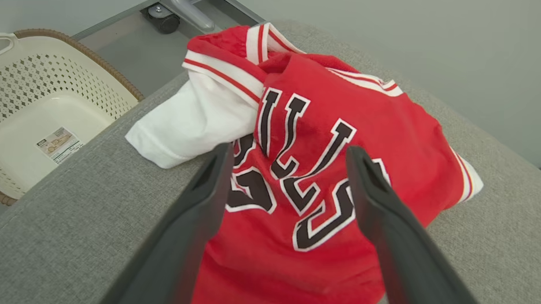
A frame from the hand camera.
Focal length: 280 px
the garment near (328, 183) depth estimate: 159 mm.
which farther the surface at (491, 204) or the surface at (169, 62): The surface at (169, 62).
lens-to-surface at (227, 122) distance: 195 mm.
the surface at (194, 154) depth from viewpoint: 202 mm.
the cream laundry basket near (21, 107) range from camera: 532 mm.
